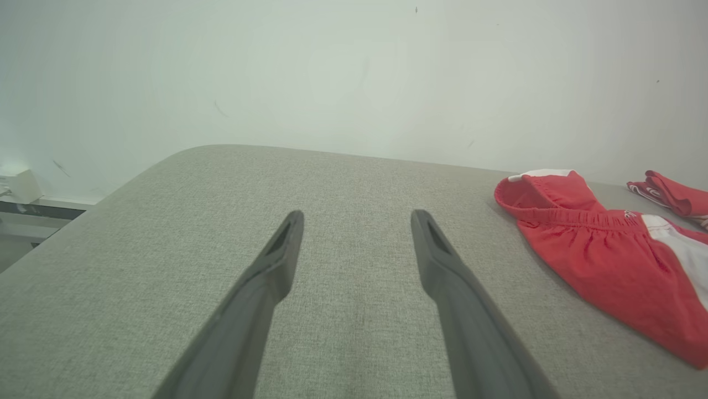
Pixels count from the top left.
Find the real distance, not the image one, between pixel 489,309 and pixel 612,26. Give it in centimetres. 76.5
Find the real distance, not the image one, between pixel 109,119 and pixel 396,248. Give it in centimetres. 73.7
Find the real distance, not the image one, between pixel 365,362 and pixel 378,56. Give it in centimetres. 55.1
distance camera pixel 109,76
Give it in centimetres. 55.3
Where along the depth axis is pixel 365,362, counting from the camera, in centimetres? 18.1
